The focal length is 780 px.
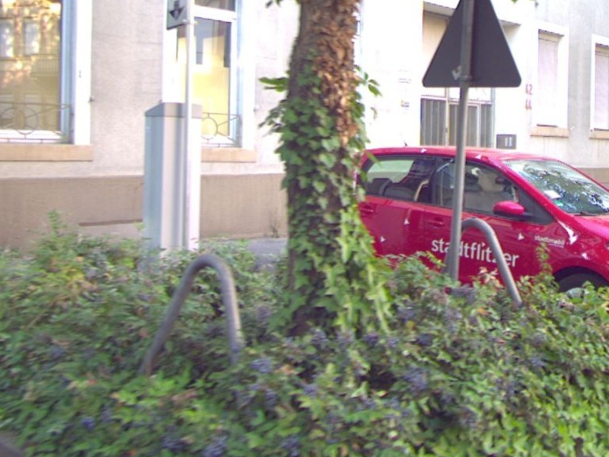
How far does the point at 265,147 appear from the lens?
1084 cm

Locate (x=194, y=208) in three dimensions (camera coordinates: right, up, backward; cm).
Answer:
(-96, 18, -692)

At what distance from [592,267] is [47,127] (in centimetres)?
612

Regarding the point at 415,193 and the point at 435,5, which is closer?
the point at 415,193

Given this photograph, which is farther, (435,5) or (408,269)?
(435,5)

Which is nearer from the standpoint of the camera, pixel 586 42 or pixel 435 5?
pixel 435 5

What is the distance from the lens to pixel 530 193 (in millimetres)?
6156

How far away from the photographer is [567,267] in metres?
6.12

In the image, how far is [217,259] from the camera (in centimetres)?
591

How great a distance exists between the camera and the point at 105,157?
930cm

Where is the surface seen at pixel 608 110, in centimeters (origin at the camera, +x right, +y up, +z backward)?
(717, 265, -1780)

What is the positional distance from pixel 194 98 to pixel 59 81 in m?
3.17

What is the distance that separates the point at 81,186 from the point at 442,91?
24.6ft

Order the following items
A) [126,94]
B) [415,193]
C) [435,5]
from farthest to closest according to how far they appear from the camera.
[435,5], [126,94], [415,193]

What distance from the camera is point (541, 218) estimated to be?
609 cm

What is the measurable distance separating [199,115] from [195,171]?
0.48m

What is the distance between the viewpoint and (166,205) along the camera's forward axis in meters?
6.77

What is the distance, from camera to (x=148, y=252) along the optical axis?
6.35 meters

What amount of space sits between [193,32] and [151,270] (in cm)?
202

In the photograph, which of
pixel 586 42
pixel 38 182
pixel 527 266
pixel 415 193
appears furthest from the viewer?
pixel 586 42

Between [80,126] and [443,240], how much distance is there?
4623 millimetres

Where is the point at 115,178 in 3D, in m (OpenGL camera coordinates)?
(-2.22, 0.58, -9.35)

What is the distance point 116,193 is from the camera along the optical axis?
30.7ft
